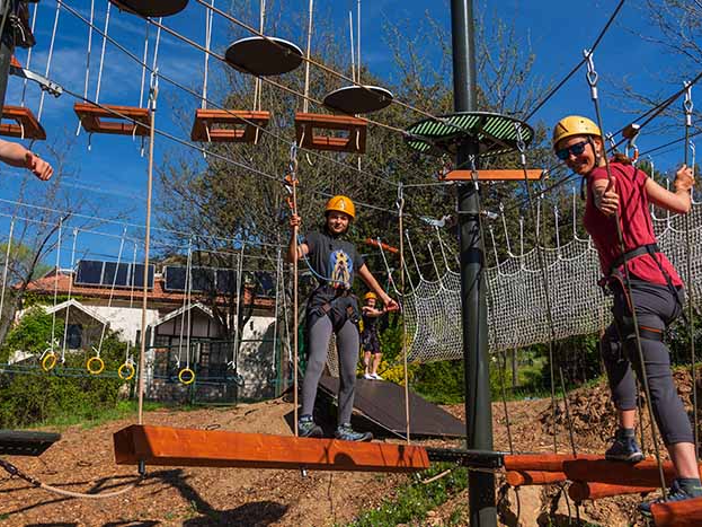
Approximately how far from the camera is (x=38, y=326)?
17.1m

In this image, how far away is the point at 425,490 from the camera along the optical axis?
6.07m

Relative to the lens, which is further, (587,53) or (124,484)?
(124,484)

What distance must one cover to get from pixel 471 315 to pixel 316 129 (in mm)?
1707

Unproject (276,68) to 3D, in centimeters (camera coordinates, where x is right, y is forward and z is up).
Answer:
(-45, 380, 116)

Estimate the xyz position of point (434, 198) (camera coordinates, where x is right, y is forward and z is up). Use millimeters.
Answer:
(1872, 15182, 1510)

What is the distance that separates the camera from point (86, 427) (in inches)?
416

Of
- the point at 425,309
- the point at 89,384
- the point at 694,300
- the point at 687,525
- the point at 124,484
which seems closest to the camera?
the point at 687,525

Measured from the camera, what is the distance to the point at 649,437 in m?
6.15

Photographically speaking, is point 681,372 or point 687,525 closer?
point 687,525

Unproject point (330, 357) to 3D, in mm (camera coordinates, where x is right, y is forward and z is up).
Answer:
(-364, 10828, -1575)

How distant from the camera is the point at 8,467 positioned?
103 inches

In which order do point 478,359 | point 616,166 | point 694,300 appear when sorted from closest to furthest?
1. point 616,166
2. point 478,359
3. point 694,300

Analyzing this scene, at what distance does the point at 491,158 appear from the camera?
13921 mm

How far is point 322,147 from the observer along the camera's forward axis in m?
4.78

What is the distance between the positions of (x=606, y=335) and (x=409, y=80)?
14.2 meters

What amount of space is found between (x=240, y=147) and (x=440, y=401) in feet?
25.2

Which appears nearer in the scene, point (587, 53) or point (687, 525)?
point (687, 525)

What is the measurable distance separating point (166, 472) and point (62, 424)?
16.5ft

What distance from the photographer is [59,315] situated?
17.5m

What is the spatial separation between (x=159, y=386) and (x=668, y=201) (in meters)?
16.2

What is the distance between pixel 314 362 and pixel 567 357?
10.0m

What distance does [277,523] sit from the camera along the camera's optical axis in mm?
6055
